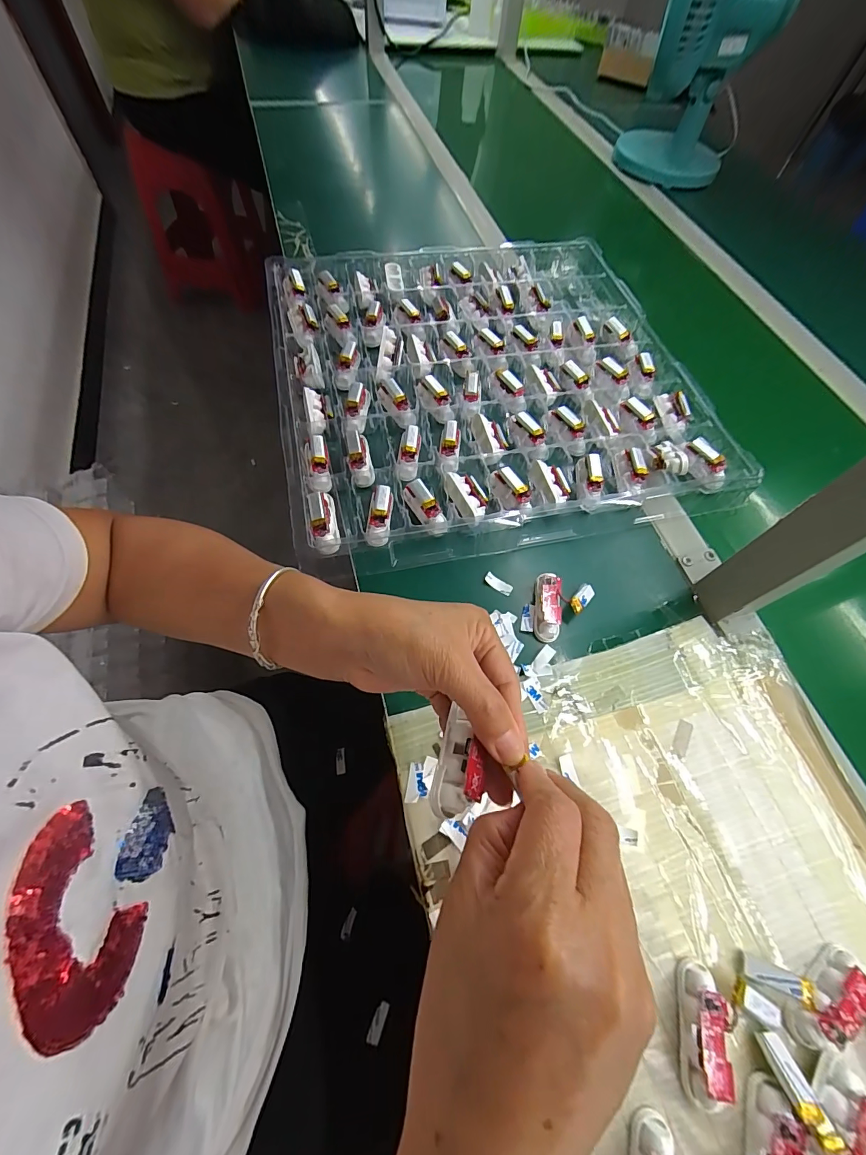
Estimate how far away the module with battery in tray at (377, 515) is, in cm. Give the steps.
Edge pixels: (383, 484), (375, 546)
Physical size: about 5.7 cm
Size in pixels = sqrt((383 - 375)^2 + (546 - 484)^2) = 63 px
Focal length: about 420 px
Distance = focal length * physical size / size in pixels = 420 * 5.7 / 63 = 38.0 cm
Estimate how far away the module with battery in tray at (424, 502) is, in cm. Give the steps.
Edge pixels: (412, 480), (437, 533)
Physical size: about 5.4 cm
Size in pixels = sqrt((437 - 412)^2 + (533 - 480)^2) = 59 px
Distance = focal length * physical size / size in pixels = 420 * 5.4 / 59 = 38.4 cm
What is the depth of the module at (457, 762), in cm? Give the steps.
Edge pixels: (464, 712), (441, 820)
Physical size: about 5.6 cm
Size in pixels = sqrt((464 - 441)^2 + (820 - 712)^2) = 110 px
Distance = focal length * physical size / size in pixels = 420 * 5.6 / 110 = 21.4 cm
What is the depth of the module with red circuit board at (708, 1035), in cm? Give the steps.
Edge pixels: (700, 963), (707, 1112)
Physical size: about 8.6 cm
Size in pixels = sqrt((707 - 700)^2 + (1112 - 963)^2) = 149 px
Distance = focal length * physical size / size in pixels = 420 * 8.6 / 149 = 24.2 cm
